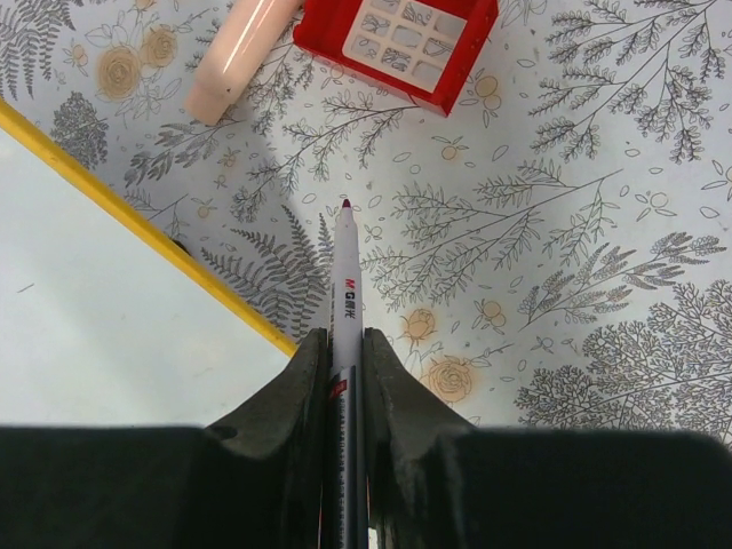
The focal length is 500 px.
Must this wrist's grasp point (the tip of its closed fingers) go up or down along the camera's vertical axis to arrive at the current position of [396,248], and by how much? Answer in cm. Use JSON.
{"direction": "up", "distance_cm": 3.6}

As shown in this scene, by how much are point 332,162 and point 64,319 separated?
0.180 metres

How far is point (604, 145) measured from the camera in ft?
0.903

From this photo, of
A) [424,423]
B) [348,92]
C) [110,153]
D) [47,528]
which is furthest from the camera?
[110,153]

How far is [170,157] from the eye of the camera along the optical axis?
357mm

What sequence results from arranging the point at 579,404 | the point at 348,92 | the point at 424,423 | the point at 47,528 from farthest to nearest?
the point at 348,92, the point at 579,404, the point at 424,423, the point at 47,528

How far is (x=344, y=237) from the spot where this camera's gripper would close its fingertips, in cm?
3.8

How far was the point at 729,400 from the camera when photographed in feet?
0.878

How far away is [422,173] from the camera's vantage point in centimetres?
30.5

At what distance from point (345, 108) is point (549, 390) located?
0.213 m

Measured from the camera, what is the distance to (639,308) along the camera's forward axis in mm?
276

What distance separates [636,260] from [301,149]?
0.212m

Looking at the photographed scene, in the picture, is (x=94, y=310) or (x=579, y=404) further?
(x=579, y=404)

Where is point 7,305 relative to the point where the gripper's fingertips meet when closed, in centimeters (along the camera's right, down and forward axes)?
(-15.7, -0.6, 6.7)

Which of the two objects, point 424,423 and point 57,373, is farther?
point 57,373

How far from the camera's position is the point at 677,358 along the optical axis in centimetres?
27.3

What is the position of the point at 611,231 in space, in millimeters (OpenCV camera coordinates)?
(136, -24, 278)

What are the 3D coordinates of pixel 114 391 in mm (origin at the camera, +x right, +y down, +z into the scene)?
(-142, 66, 273)

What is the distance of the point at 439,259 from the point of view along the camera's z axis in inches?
12.06

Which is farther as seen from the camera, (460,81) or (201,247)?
(201,247)

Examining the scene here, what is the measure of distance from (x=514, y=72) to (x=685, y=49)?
0.085 metres

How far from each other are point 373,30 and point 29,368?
0.278 m

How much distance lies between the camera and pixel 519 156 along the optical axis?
0.946 ft

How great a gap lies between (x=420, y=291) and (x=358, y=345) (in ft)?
0.597

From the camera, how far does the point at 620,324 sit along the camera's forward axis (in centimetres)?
28.0

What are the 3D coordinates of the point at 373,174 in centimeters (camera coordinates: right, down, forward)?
(0.4, -6.3, 31.4)

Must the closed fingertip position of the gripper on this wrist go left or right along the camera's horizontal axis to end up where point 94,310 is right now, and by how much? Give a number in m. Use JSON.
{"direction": "left", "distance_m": 0.117}
